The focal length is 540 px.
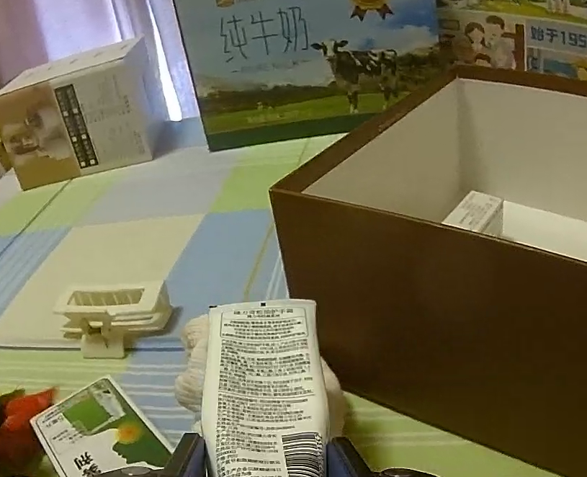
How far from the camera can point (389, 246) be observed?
21.7 cm

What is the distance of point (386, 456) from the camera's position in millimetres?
248

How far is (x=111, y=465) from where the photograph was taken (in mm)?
227

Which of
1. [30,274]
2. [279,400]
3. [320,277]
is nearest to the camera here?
[279,400]

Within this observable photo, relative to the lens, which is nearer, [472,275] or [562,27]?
[472,275]

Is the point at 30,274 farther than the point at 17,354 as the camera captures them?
Yes

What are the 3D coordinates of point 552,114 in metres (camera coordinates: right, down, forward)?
(0.195, -0.099, 0.369)

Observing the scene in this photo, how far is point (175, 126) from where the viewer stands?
2.354 feet

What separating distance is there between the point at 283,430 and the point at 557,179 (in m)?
0.350

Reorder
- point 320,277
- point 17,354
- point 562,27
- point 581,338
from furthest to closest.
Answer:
1. point 562,27
2. point 17,354
3. point 320,277
4. point 581,338

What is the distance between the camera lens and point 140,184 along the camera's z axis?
22.47 inches

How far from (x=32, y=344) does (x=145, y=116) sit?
0.339 meters

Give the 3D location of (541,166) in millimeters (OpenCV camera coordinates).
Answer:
(196, -63, 396)

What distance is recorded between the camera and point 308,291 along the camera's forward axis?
0.265m

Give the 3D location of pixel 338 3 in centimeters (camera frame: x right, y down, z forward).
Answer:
(4.8, -24.6, 52.5)

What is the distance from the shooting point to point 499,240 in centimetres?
18.4

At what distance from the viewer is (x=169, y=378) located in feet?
1.046

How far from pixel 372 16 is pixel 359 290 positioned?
0.393m

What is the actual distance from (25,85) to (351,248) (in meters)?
0.506

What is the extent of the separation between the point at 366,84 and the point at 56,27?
1296 millimetres

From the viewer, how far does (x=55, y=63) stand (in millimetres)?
635

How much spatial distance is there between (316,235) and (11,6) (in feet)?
5.437

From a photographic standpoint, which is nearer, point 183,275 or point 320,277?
point 320,277
